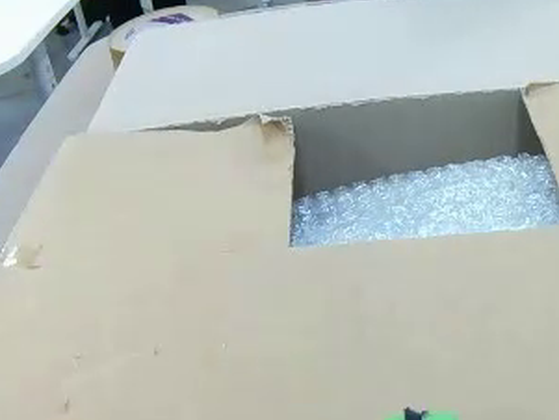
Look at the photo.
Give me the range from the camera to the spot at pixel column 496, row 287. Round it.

7 in.

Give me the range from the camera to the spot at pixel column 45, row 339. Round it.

8 in.

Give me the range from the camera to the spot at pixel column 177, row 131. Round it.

13 in.

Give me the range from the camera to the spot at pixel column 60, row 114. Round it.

25 in.

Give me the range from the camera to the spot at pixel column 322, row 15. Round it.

17 in.

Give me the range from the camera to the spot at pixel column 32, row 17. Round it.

39 in.

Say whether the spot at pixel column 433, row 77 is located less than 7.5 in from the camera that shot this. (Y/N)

N

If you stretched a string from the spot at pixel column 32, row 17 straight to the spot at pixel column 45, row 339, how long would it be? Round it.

roughly 36 in

